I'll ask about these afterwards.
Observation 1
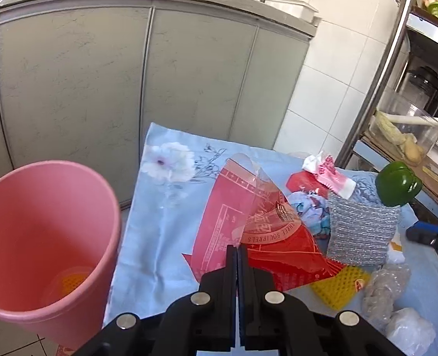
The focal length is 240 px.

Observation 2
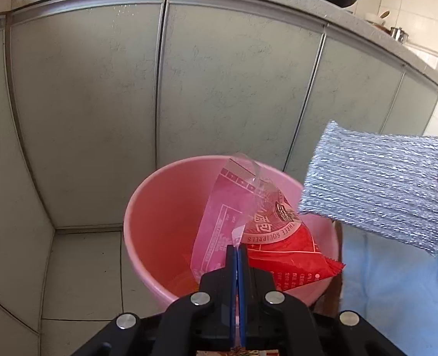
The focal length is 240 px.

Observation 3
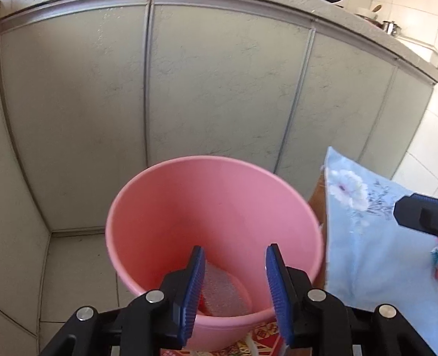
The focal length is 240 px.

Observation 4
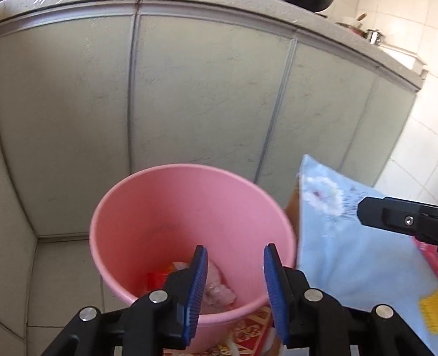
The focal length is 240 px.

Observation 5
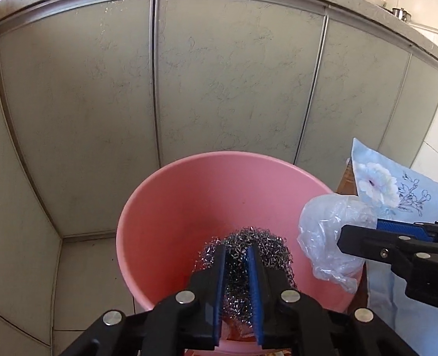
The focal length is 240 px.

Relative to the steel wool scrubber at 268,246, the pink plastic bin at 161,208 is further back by 0.120 metres.
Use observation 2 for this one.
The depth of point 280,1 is 0.416 metres.
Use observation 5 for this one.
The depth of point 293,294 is 0.075 metres.
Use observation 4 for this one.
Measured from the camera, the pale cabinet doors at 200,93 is 0.560 metres away.
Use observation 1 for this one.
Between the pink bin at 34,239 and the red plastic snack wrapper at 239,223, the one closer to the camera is the red plastic snack wrapper.
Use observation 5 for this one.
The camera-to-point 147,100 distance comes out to 0.490 metres.
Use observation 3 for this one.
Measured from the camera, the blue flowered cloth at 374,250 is 0.229 metres away.
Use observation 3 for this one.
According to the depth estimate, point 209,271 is 0.414 metres from the camera.
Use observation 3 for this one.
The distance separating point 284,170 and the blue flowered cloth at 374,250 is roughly 0.561 metres.
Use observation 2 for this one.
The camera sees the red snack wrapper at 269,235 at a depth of 0.141 metres.
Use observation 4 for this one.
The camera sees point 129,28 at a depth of 0.412 metres.
